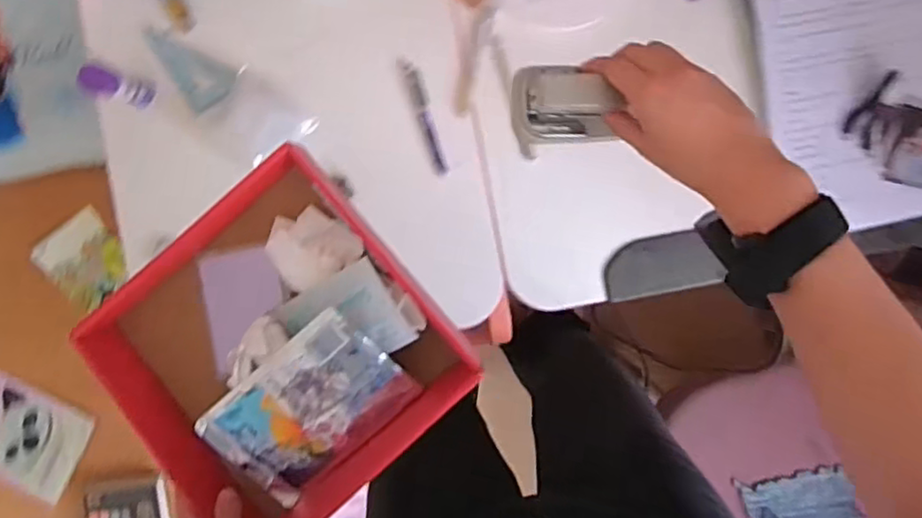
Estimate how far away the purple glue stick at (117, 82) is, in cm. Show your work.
Edge pixels: (77, 72), (154, 101)
Actual span ≈ 8.4 cm
Span in pixels = sqrt((154 - 77)^2 + (101 - 72)^2) = 82 px
Focal length ≈ 640 px
Distance = focal length * actual span / span in pixels = 640 * 8.4 / 82 = 65.6 cm
